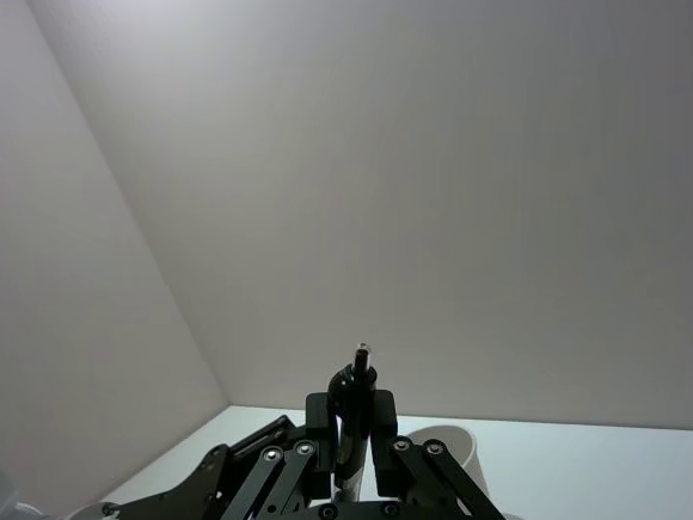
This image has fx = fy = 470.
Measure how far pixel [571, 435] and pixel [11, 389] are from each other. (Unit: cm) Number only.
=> 82.7
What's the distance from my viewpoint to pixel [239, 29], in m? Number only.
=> 0.595
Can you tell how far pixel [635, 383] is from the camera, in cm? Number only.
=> 46.4
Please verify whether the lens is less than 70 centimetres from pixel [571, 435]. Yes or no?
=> Yes
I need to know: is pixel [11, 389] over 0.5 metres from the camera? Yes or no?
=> Yes
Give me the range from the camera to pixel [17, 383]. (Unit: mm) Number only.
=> 756
